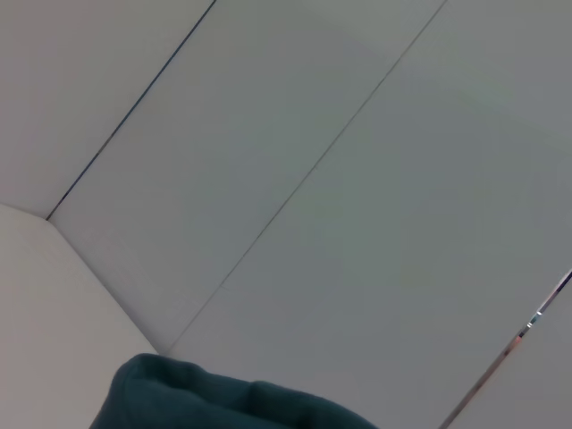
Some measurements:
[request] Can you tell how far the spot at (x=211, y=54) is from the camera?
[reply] 41.1 inches or so.
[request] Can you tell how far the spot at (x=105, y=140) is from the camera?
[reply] 42.5 inches or so.
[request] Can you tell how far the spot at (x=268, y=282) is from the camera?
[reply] 34.1 inches or so.
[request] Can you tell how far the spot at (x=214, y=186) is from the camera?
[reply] 37.8 inches or so.
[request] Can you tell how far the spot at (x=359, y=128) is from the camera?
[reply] 34.4 inches or so.
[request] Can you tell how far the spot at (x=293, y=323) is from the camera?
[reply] 32.6 inches or so.
